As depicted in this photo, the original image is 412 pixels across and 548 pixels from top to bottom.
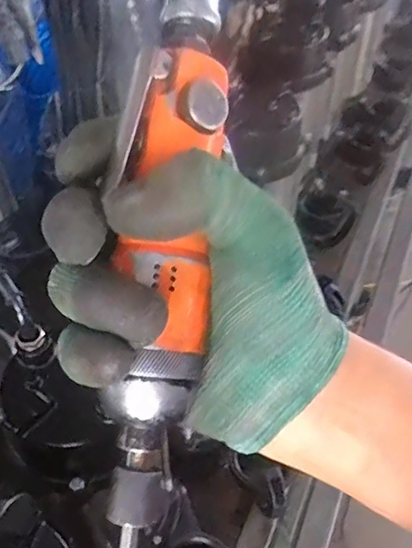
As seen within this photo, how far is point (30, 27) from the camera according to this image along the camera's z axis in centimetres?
52.2

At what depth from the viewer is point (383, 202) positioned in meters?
1.441

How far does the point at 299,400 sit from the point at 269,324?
0.041 metres

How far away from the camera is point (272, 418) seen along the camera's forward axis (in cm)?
22.5

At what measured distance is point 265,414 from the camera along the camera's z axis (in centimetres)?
22.2

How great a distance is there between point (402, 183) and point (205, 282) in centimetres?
129.2

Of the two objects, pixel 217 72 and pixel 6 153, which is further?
pixel 6 153

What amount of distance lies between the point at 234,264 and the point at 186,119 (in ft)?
0.186

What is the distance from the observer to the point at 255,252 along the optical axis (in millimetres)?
194

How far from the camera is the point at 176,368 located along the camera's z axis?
19.8 centimetres

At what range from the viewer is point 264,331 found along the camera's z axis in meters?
0.205

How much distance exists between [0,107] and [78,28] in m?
0.289

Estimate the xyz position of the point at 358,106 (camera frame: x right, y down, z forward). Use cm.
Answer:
(29.8, -32.7, 114.8)

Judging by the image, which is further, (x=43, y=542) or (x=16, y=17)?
(x=16, y=17)

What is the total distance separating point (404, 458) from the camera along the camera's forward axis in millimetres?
258

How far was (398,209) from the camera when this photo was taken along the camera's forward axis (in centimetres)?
146.5

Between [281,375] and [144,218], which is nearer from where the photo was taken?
[144,218]

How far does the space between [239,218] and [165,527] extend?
471 mm

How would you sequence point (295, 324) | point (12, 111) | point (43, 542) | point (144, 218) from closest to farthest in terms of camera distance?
1. point (144, 218)
2. point (295, 324)
3. point (43, 542)
4. point (12, 111)

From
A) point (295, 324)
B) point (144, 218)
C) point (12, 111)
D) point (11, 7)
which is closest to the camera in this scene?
point (144, 218)

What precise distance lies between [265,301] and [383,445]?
10.6 cm

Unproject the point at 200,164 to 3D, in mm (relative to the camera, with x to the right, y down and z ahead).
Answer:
(-2, -36, 189)

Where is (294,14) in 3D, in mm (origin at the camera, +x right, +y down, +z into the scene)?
(128, -376, 855)
